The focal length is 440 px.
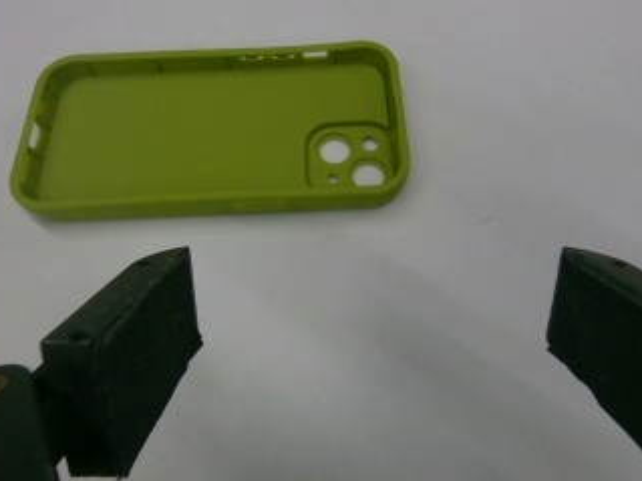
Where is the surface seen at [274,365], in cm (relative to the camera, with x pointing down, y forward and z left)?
(4.3, 15.1, 1.6)

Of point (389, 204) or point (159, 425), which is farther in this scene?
point (389, 204)

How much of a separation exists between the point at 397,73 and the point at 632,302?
13.9 centimetres

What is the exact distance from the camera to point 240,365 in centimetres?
15.2

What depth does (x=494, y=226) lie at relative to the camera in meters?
0.167

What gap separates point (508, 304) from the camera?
15.5cm

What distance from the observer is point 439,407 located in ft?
0.469

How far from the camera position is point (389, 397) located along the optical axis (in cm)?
14.5

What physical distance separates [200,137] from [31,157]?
67 millimetres

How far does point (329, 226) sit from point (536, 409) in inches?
3.77

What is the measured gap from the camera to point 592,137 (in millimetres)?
180

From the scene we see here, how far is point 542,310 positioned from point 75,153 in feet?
0.640

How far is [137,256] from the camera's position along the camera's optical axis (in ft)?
0.556

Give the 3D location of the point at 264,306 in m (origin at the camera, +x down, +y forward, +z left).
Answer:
(0.024, 0.159, 0.020)

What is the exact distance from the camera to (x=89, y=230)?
17.5 centimetres

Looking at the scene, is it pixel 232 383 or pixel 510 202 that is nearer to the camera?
pixel 232 383

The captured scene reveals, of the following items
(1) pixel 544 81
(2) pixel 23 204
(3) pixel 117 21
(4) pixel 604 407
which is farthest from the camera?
(3) pixel 117 21

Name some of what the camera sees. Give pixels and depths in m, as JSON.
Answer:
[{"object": "case", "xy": [212, 135], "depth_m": 0.186}]
